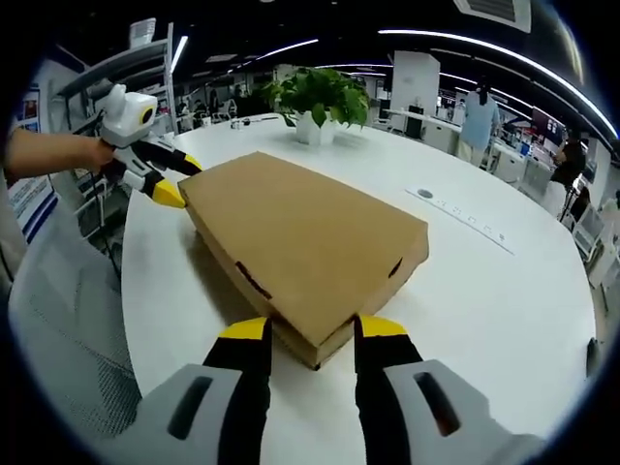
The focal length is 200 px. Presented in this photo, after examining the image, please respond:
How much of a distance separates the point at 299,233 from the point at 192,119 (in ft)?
18.531

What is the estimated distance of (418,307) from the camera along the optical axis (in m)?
0.201

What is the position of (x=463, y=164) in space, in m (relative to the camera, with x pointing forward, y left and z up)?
(0.660, -0.650, 0.276)

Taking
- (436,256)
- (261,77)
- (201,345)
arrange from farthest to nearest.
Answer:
(261,77) > (436,256) > (201,345)

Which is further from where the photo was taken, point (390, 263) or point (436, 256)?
point (436, 256)

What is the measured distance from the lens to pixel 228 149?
69.3cm

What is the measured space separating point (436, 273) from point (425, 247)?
105 millimetres

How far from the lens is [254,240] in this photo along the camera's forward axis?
0.494 ft

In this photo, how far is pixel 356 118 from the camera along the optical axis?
0.626 m

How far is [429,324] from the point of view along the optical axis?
0.599 ft

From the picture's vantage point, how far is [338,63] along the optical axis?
490.7 cm

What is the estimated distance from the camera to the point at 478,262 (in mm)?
248

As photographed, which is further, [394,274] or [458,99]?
[458,99]

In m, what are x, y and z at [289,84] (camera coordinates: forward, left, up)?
(0.573, 0.075, 0.496)

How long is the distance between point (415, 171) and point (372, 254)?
499 mm

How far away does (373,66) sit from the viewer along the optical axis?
4.520 metres

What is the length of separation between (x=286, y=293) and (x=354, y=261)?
50 mm

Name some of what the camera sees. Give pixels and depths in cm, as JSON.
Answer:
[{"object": "box", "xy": [300, 242], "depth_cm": 14.8}]
